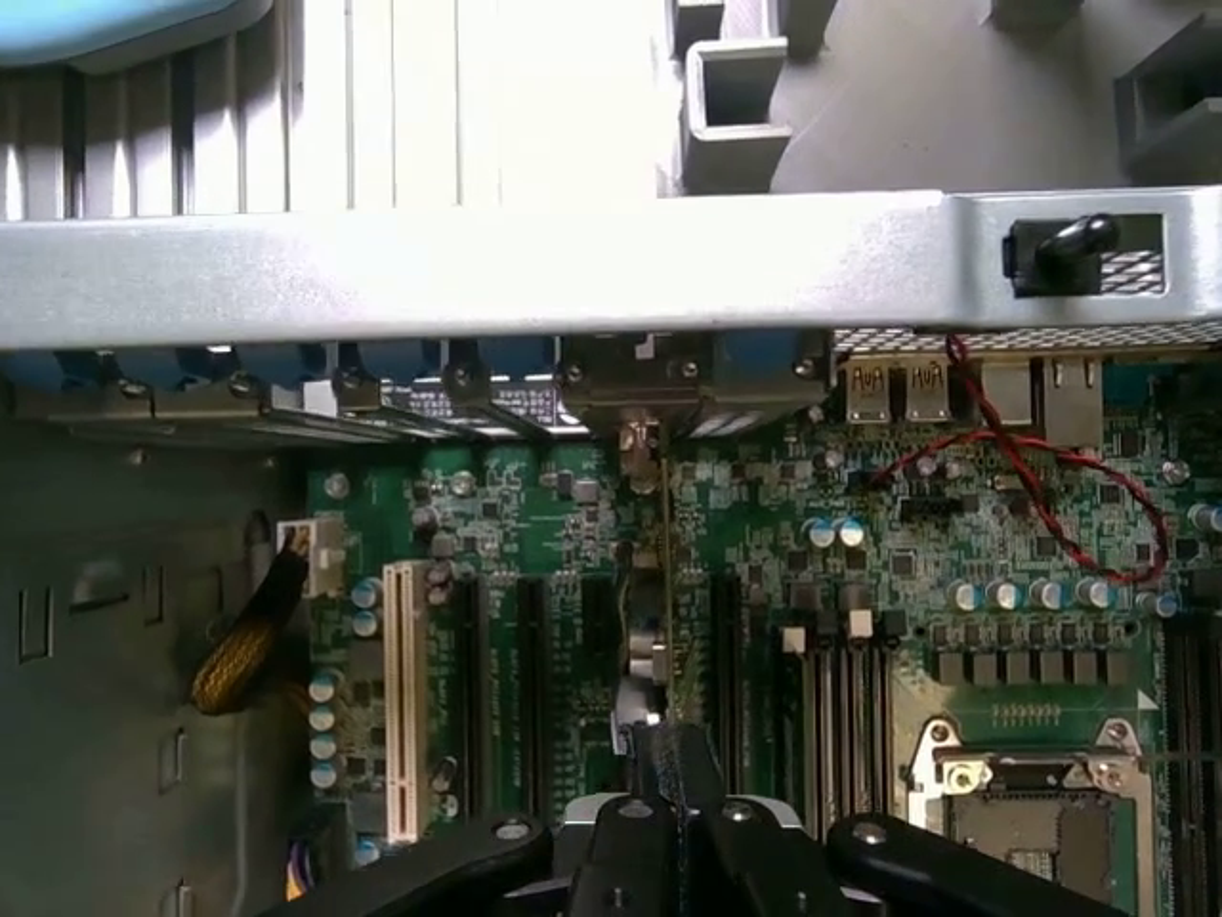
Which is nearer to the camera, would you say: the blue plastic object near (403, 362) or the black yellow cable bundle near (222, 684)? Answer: The blue plastic object.
